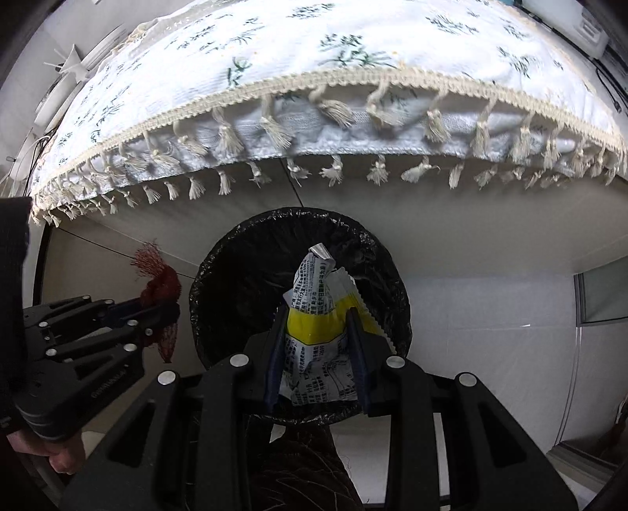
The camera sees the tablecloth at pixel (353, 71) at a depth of 8.9 centimeters.
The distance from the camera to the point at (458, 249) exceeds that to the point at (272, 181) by 17.9 centimeters.
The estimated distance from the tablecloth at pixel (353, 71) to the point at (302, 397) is 15.9 centimeters.
